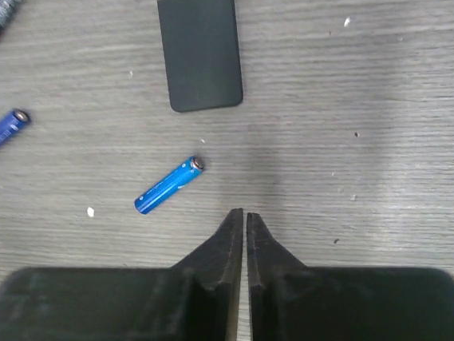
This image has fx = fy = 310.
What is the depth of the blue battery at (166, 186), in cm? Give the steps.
Physical size ≈ 4.5 cm
Endpoints: (137, 209), (202, 160)
Size in pixels = √((202 − 137)² + (209 − 160)²) = 81 px
Depth = focal length × physical size / size in pixels = 310 × 4.5 / 81 = 17.2 cm
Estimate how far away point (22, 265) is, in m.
0.198
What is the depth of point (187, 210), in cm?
17.4
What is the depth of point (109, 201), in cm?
18.1
